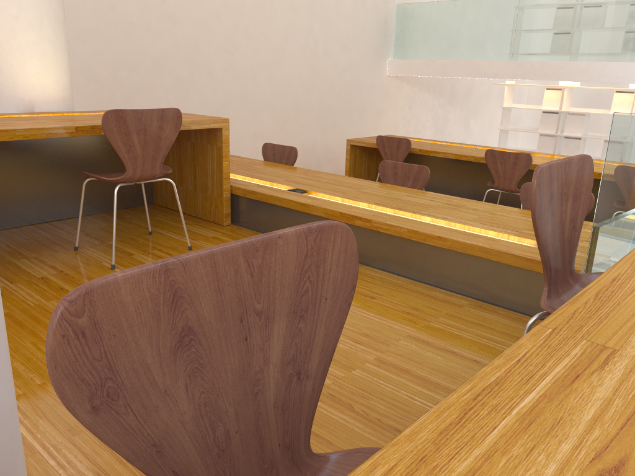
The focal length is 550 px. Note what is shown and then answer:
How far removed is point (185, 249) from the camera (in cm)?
274

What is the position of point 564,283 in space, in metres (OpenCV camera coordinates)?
(0.59, 0.11, 1.32)

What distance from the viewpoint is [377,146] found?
5.21m

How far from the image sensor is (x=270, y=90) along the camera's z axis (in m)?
6.53

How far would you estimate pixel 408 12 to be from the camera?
25.7 ft

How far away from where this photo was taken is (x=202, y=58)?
18.8ft

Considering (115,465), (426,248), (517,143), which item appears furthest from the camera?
(517,143)

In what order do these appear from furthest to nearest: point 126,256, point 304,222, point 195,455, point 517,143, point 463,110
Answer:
point 517,143 → point 463,110 → point 304,222 → point 126,256 → point 195,455

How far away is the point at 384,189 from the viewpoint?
10.4ft

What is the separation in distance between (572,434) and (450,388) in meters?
1.22

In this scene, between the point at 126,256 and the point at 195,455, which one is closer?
the point at 195,455

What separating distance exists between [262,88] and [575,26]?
373cm

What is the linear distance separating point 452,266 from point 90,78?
158 inches

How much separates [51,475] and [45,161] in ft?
7.43

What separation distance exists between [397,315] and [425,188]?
400cm

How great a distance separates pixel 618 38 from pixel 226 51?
14.3 feet

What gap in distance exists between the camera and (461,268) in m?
2.26

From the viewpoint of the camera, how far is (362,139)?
18.4 ft

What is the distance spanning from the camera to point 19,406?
144 centimetres

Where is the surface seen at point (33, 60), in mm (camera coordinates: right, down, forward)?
(-1523, -952, 2947)

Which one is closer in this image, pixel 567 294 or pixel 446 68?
pixel 567 294

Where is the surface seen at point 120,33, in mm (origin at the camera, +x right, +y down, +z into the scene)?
(-1804, -1878, 5039)

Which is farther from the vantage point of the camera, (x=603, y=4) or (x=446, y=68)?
(x=446, y=68)
